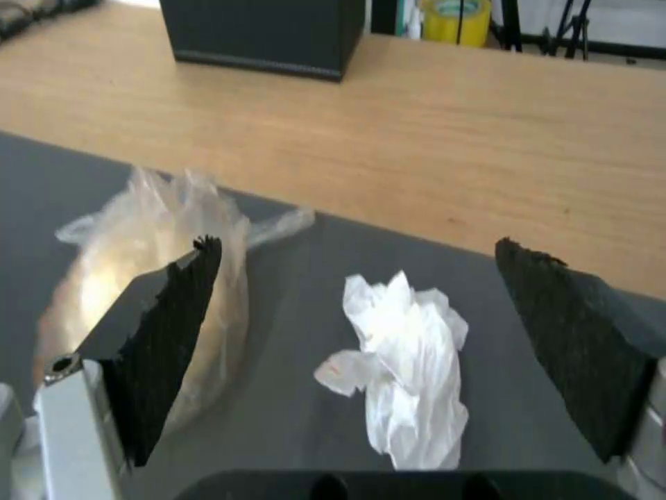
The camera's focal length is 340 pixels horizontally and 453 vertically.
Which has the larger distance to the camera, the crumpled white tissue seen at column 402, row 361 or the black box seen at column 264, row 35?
the black box
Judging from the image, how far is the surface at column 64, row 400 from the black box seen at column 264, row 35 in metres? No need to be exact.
approx. 0.35 m
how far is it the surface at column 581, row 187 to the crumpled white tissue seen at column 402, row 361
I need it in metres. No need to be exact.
approx. 0.21 m
